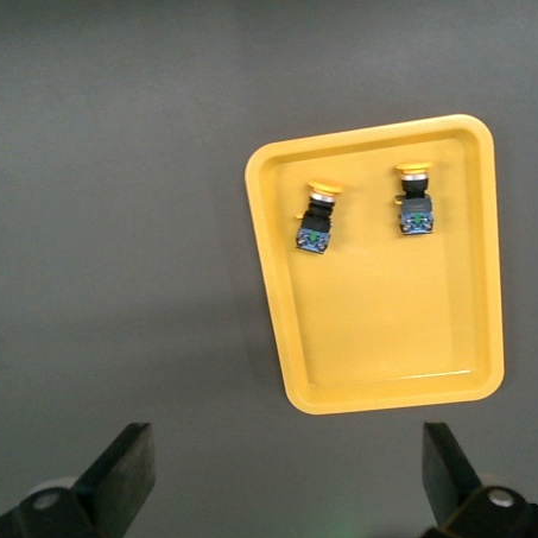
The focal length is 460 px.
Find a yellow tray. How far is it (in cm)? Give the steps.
Position in the image: (390, 335)
Opposite edges: (364, 128), (406, 406)
Apparent span = sqrt((406 - 364)^2 + (406 - 128)^2) = 281 px
Physical span: about 33.5 cm
Depth = focal length * physical span / apparent span = 460 * 33.5 / 281 = 54.8 cm
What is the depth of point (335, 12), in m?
0.478
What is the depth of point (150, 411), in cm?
63.4
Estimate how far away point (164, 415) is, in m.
0.634
